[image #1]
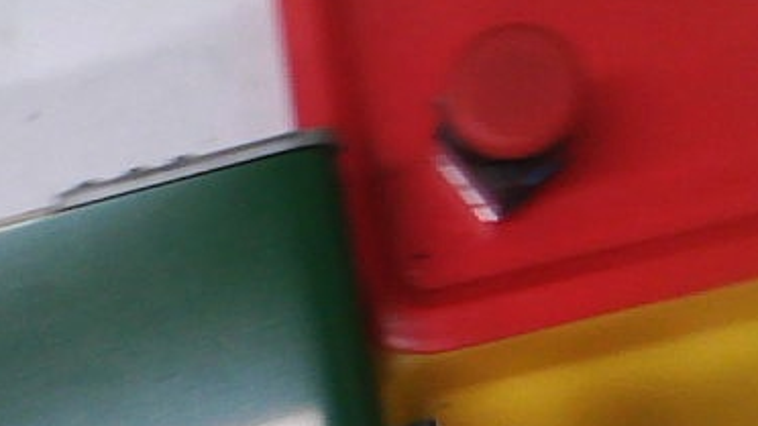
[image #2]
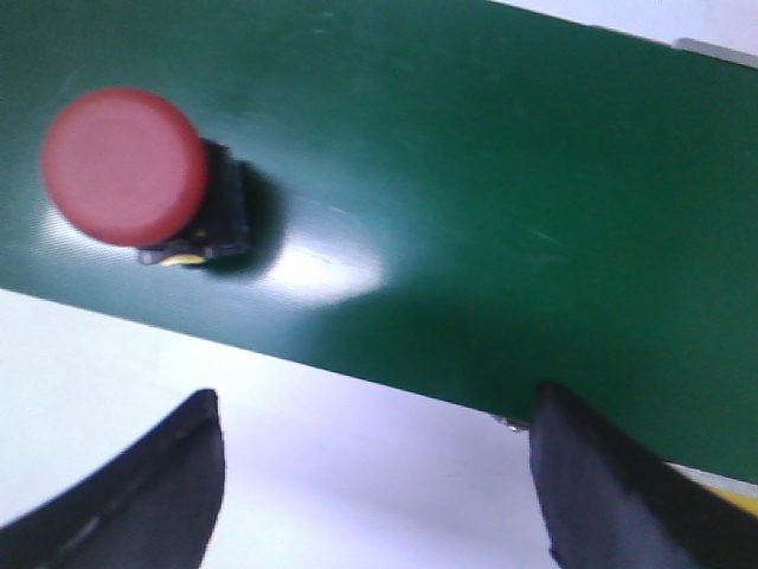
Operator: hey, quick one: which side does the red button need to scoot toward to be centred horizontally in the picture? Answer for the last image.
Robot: right
